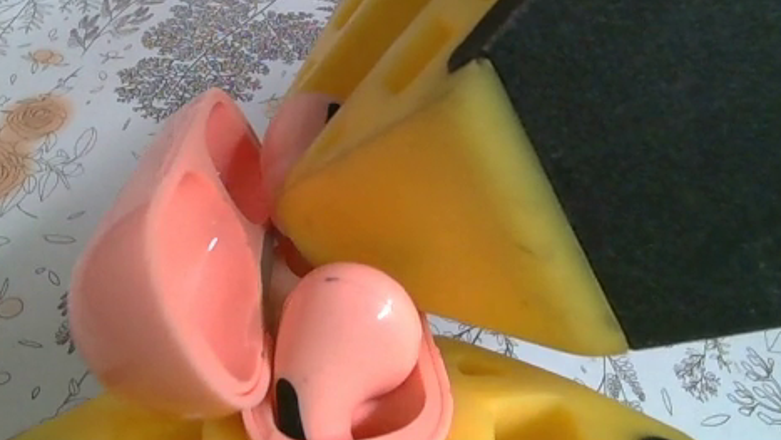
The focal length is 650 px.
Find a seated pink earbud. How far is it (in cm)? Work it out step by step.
Position in the image: (348, 338)
Opposite edges: (277, 340), (412, 371)
Size in the image = √((412 − 277)² + (371 − 340)²) = 139 px
True size ≈ 1.4 cm
Depth = focal length × true size ÷ size in the image = 650 × 1.4 ÷ 139 = 6.5 cm
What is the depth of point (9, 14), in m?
0.383
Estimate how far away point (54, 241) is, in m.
0.269
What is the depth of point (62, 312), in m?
0.246
